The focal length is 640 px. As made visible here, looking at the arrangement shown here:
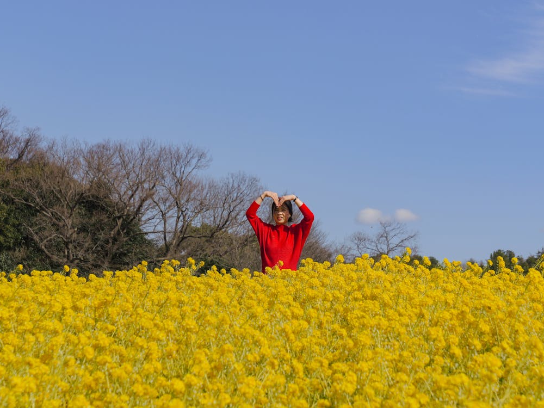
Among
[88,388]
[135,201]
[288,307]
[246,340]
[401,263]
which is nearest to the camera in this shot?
[88,388]

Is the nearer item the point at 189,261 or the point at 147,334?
the point at 147,334

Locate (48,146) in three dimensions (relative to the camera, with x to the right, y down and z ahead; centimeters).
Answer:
(-1313, -341, 3772)

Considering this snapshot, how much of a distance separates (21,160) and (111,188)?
23.9 feet

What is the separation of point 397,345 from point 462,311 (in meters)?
0.88

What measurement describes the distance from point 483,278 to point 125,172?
2949 cm

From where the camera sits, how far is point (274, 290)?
20.3ft

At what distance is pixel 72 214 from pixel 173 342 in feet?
101

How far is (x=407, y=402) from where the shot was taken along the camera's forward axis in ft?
12.2

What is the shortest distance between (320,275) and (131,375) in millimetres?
3940

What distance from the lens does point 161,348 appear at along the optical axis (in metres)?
5.05

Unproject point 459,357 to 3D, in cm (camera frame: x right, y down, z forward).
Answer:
(138, 112, 465)

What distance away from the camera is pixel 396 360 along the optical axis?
458 cm

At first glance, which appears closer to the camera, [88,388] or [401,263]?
[88,388]

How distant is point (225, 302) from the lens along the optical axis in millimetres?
5771

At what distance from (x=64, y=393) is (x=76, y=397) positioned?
0.82ft

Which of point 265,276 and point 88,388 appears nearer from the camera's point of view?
point 88,388

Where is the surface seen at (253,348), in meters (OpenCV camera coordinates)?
(-0.15, 1.14, 4.99)

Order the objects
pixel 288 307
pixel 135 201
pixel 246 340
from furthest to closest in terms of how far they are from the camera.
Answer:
pixel 135 201
pixel 288 307
pixel 246 340

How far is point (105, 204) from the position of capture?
35.1 m

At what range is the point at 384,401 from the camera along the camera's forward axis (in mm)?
3836

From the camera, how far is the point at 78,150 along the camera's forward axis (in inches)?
1433

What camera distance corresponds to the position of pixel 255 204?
343 inches
